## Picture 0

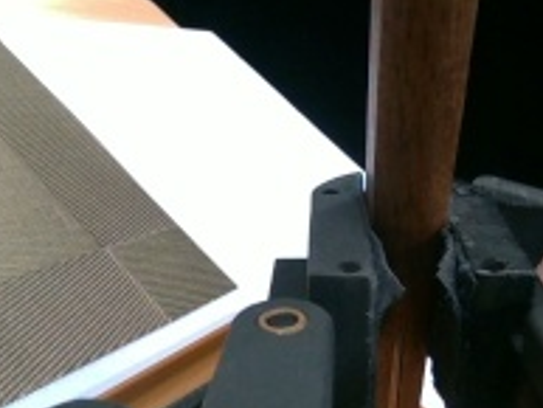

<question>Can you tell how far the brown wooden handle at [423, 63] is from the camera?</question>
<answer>roughly 7.9 centimeters</answer>
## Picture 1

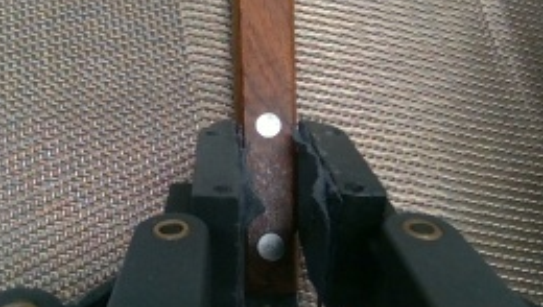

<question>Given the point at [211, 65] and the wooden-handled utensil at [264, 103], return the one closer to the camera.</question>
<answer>the wooden-handled utensil at [264, 103]</answer>
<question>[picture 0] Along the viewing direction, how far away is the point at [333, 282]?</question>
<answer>roughly 7.9 centimeters</answer>
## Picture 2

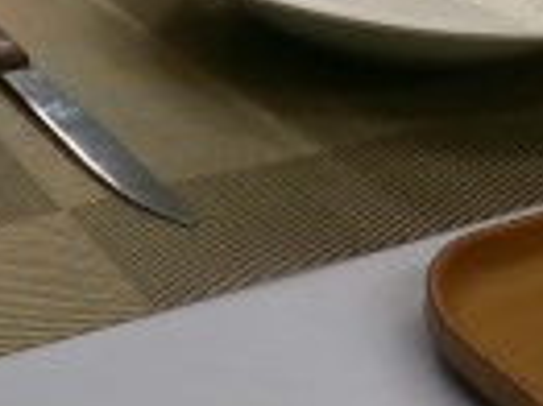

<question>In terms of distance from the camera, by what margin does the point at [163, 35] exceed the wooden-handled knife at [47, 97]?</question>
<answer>roughly 6.1 centimeters</answer>
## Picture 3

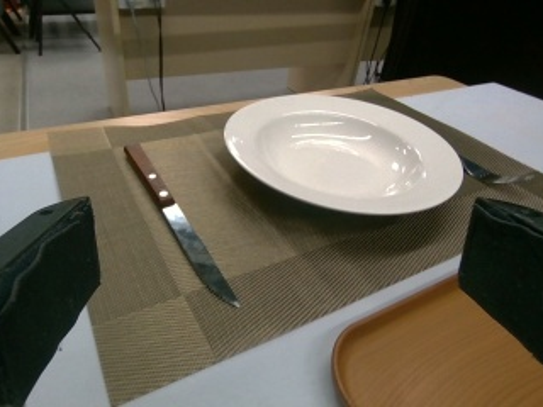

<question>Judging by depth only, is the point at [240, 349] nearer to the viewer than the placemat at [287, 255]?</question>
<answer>yes</answer>
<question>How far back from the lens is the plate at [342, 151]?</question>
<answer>roughly 39.0 centimeters</answer>
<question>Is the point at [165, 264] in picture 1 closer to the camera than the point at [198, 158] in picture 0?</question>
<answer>yes</answer>
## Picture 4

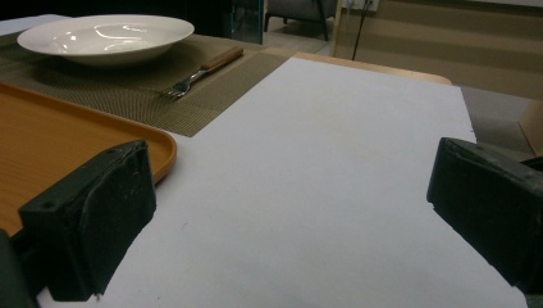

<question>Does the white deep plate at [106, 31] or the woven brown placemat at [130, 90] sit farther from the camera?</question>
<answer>the white deep plate</answer>
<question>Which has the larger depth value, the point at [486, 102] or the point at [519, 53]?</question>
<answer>the point at [486, 102]</answer>
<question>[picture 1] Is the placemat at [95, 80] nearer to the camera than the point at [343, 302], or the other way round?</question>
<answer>the point at [343, 302]</answer>
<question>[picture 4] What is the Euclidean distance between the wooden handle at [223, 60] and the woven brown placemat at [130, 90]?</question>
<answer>roughly 13.1 centimeters</answer>
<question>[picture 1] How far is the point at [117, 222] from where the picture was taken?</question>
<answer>roughly 10.6 centimeters</answer>
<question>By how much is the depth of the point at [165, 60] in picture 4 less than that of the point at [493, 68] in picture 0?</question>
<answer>70.2 centimeters</answer>
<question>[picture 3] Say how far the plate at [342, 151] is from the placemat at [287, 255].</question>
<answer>roughly 16.1 centimeters</answer>
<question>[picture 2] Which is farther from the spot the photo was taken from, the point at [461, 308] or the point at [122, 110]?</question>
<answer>the point at [122, 110]</answer>
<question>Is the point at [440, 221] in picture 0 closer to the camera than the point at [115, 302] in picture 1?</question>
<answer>no</answer>
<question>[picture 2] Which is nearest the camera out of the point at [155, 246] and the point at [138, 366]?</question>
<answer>the point at [138, 366]</answer>
